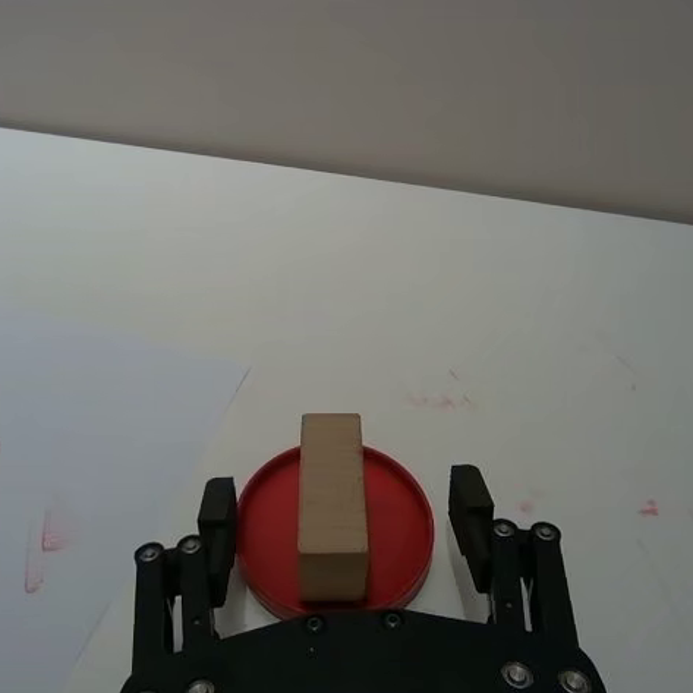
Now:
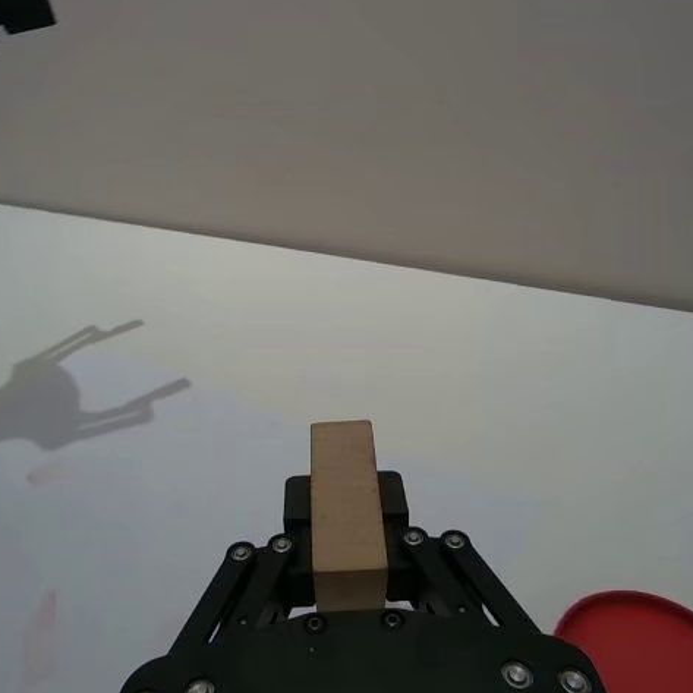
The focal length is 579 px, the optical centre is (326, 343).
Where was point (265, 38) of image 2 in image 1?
out of view
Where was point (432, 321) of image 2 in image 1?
[180, 203]
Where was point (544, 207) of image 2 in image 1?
[291, 76]
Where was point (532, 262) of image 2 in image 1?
[289, 140]
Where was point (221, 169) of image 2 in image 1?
out of view
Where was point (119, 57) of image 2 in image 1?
out of view
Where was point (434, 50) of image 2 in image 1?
out of view
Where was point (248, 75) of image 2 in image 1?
out of view
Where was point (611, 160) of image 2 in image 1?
[348, 21]
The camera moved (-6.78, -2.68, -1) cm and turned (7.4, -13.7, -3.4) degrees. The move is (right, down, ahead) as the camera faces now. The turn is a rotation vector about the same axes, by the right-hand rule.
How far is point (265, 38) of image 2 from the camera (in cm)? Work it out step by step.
Same point in image 1: out of view, so can't triangulate
Depth ≈ 38.9 cm
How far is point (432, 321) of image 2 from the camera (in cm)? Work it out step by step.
Same point in image 1: (180, 203)
Lens distortion: small
Corrected for the turn = (180, 203) rotated by (-7.4, 13.7, 3.4) degrees = (329, 279)
Shift in x = 329 - 432 = -103 px
Pixels from centre = 329 - 326 = 3 px
Depth = (focal length · move right - pixels from centre · move ahead) / shift = (579 · (-6.78) - 3 · (-1)) / (-103) = (-3925.62 - (-3)) / (-103) = -3922.62 / (-103) = 38.1 cm
